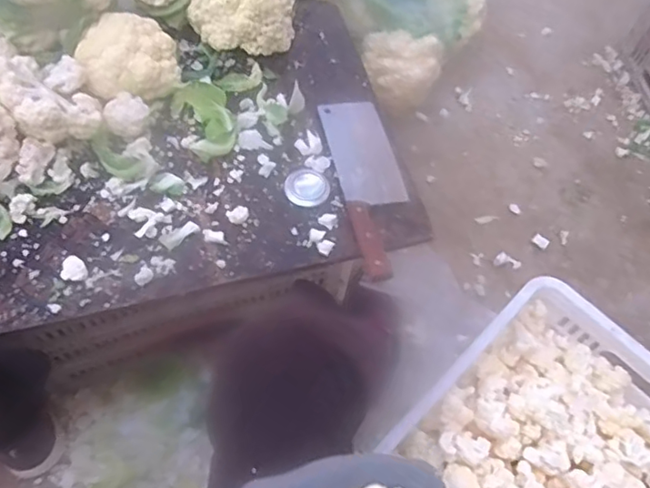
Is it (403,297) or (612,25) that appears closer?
(403,297)

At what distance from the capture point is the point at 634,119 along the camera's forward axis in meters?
1.36

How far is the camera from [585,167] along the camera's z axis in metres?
1.29

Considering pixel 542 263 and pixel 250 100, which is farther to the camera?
pixel 542 263

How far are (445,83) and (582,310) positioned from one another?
0.73 m

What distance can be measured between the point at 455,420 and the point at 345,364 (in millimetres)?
249

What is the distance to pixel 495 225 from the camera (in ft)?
3.84

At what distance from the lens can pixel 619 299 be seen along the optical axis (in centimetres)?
112.3

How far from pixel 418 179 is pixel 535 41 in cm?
61.6

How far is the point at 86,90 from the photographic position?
2.617ft

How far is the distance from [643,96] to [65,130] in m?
1.30

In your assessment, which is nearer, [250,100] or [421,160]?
[250,100]

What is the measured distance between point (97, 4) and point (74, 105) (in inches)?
6.63

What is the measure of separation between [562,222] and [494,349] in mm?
517

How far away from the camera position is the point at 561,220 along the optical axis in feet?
3.94

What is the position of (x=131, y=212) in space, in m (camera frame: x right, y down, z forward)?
(-0.256, -0.042, 0.763)

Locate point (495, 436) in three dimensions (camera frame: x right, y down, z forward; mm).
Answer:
(203, 230, 690)

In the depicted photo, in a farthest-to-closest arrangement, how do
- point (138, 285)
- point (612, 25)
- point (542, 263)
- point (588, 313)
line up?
1. point (612, 25)
2. point (542, 263)
3. point (588, 313)
4. point (138, 285)

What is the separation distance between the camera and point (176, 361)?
927 mm

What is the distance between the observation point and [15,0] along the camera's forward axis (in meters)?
0.76

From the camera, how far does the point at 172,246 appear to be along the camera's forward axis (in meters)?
0.74

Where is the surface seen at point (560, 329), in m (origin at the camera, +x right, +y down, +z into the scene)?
(0.334, 0.121, 0.820)

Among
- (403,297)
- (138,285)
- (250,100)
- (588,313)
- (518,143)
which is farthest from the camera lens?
(518,143)
